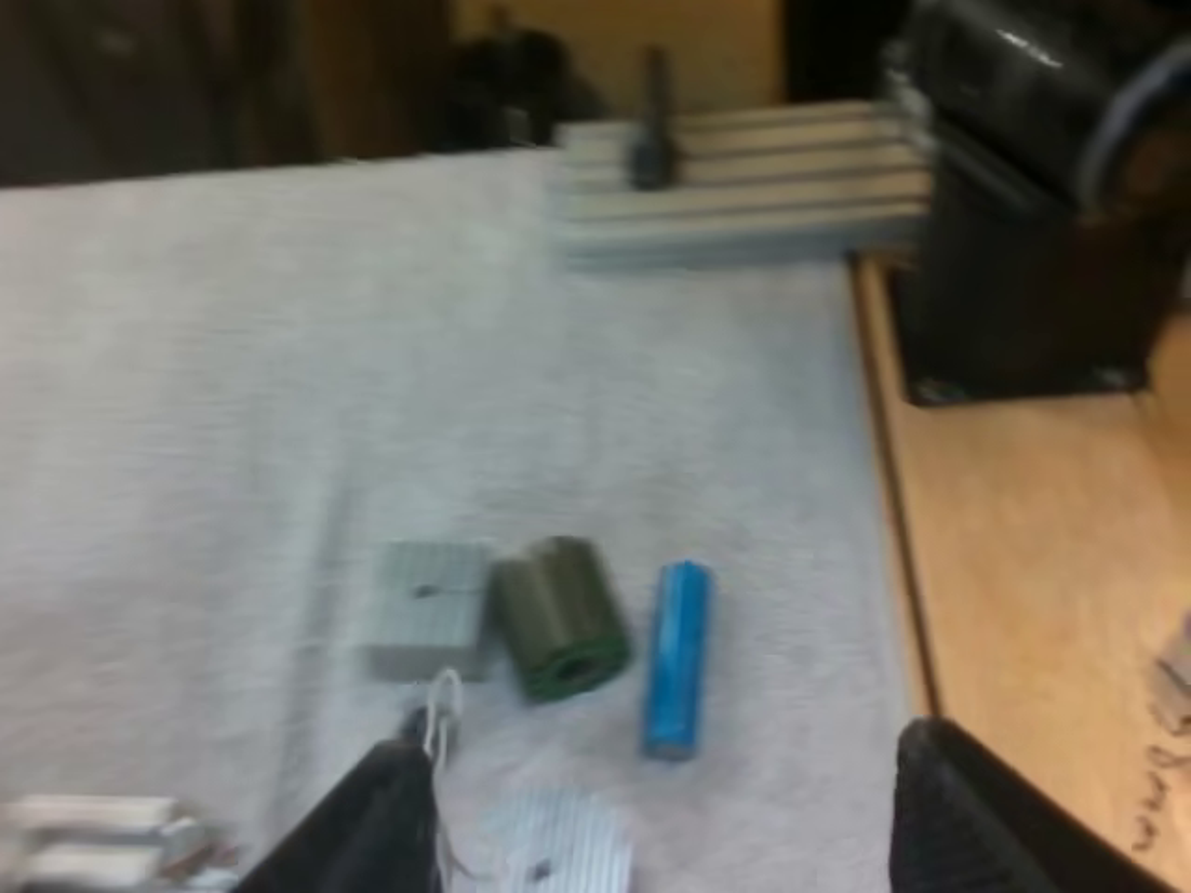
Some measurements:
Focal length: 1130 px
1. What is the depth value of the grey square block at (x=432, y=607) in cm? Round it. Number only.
36
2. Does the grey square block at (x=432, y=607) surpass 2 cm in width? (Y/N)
Y.
